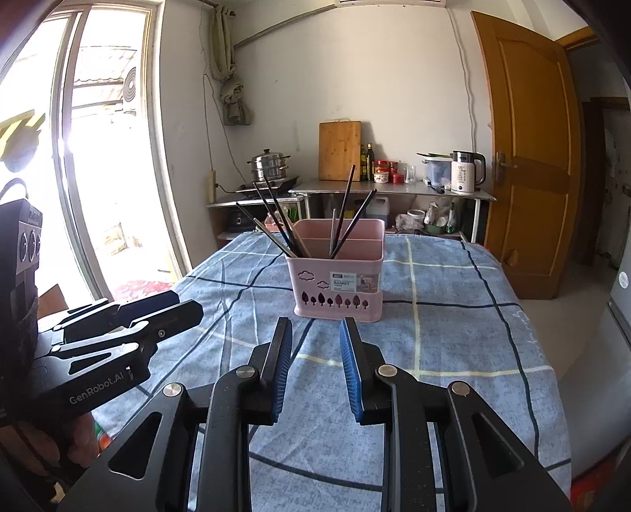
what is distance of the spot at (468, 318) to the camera 33.8cm
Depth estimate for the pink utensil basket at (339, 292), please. 37.0cm
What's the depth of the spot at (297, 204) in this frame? 140.7cm
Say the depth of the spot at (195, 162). 140.6cm
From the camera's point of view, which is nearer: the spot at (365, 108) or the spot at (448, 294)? the spot at (448, 294)
